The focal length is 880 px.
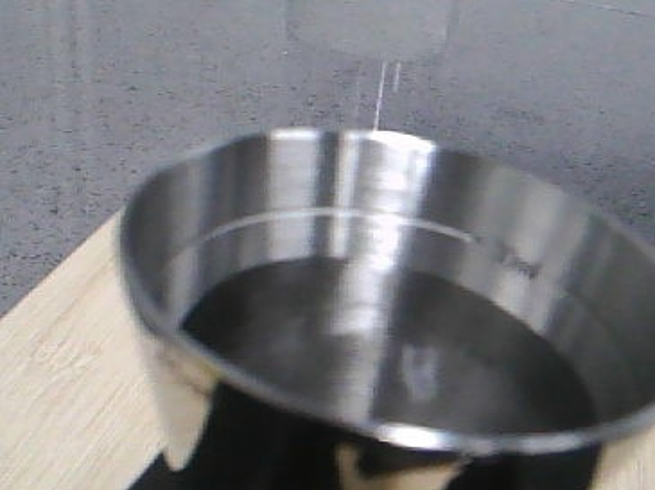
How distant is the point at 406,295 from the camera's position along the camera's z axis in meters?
0.10

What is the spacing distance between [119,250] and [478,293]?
1.65 inches

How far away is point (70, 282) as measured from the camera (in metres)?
0.31

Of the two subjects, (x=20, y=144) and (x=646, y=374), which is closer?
(x=646, y=374)

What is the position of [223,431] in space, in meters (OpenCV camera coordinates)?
(-0.007, 0.013, 0.061)

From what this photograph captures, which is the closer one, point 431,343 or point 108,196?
point 431,343

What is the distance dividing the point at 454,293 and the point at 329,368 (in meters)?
0.02

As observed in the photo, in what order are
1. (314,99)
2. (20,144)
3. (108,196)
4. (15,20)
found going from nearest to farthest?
1. (108,196)
2. (20,144)
3. (314,99)
4. (15,20)

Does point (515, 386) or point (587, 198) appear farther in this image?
point (587, 198)

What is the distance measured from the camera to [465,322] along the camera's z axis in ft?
0.31

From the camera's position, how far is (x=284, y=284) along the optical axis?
3.81 inches

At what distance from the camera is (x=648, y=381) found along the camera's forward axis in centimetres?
7.5

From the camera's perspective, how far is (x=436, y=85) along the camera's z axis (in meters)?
0.55

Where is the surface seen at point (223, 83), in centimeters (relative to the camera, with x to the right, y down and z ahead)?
(-6.0, -9.4, 51.0)

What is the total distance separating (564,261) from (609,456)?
28mm

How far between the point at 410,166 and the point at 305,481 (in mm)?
43

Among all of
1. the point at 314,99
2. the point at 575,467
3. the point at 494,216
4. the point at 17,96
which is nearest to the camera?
the point at 575,467

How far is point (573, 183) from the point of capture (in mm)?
454

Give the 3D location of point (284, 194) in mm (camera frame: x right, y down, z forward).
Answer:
(-5, -5, 94)

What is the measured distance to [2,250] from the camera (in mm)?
348

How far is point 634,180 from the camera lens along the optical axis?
1.523ft

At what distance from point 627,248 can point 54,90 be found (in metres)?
0.44

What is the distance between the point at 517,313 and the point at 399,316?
1.3cm
